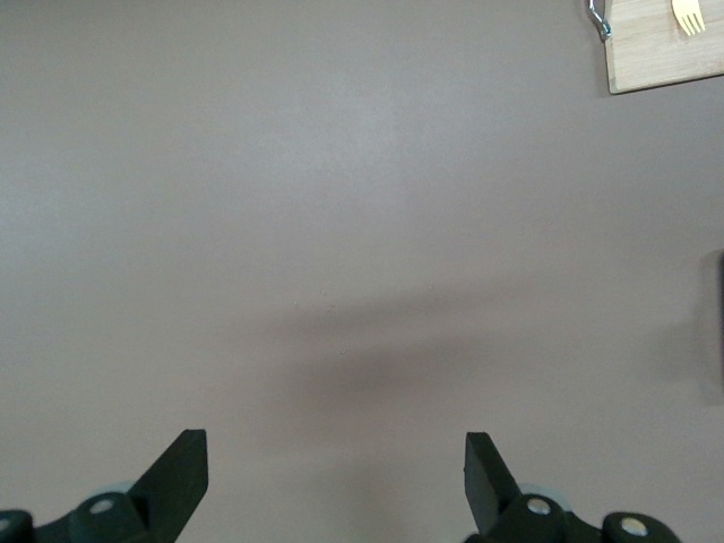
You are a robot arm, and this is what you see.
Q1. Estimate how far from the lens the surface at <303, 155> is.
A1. 20.9 inches

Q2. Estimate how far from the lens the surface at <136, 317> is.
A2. 22.5 inches

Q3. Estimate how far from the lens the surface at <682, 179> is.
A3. 20.6 inches

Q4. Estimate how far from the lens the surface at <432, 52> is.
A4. 20.0 inches

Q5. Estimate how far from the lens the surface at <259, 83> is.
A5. 20.4 inches

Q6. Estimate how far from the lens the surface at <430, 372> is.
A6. 22.5 inches

